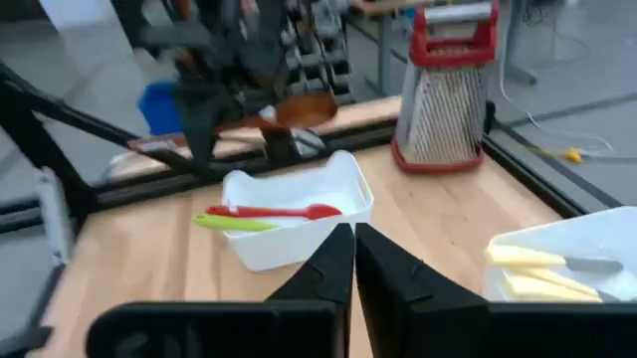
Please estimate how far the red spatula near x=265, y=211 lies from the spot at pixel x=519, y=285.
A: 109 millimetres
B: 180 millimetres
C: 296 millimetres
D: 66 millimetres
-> C: 296 millimetres
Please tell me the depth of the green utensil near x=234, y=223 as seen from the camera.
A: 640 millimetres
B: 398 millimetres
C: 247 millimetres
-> B: 398 millimetres
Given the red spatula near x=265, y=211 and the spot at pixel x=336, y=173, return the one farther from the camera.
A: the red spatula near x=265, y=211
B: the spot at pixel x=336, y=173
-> B: the spot at pixel x=336, y=173
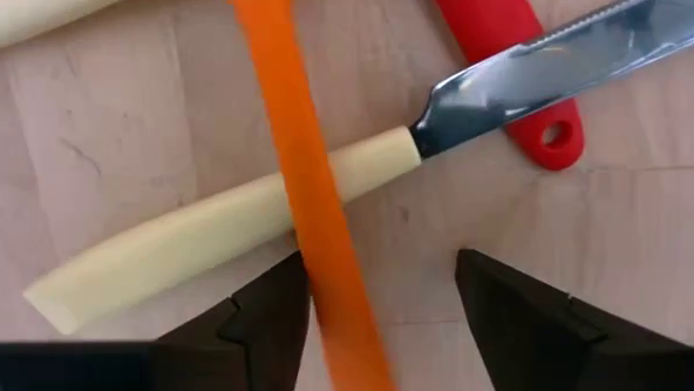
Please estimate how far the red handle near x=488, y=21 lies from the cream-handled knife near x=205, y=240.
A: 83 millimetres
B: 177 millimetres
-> A: 83 millimetres
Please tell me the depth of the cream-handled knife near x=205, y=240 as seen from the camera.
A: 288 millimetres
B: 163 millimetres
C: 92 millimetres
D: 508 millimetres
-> C: 92 millimetres
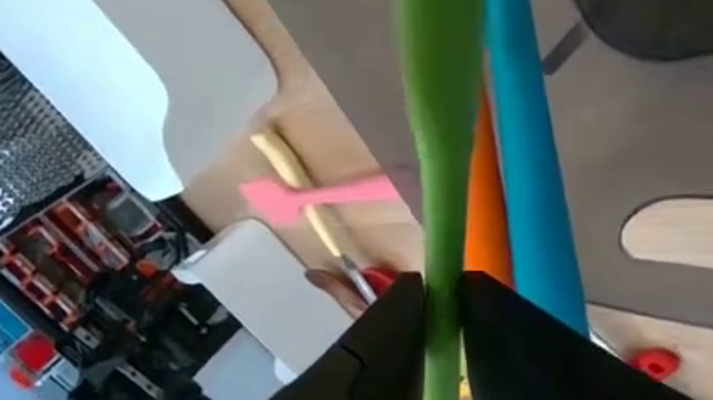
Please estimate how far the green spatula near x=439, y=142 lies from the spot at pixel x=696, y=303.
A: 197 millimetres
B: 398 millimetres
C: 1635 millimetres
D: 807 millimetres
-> A: 197 millimetres
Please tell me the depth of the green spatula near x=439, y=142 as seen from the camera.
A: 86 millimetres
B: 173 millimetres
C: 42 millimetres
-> A: 86 millimetres
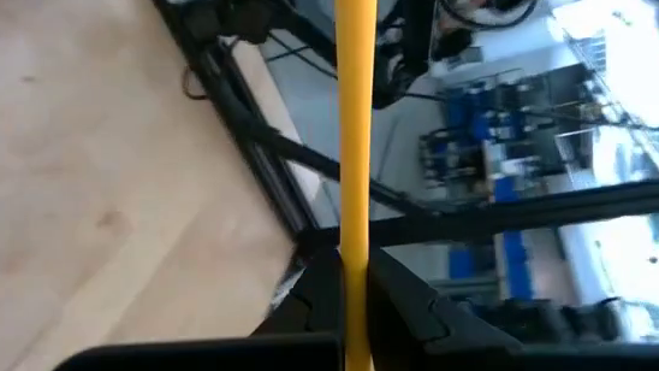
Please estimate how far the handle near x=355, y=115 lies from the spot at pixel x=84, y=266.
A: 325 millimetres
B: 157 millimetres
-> A: 325 millimetres
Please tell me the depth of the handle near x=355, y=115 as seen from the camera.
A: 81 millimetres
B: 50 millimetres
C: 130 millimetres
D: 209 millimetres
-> A: 81 millimetres
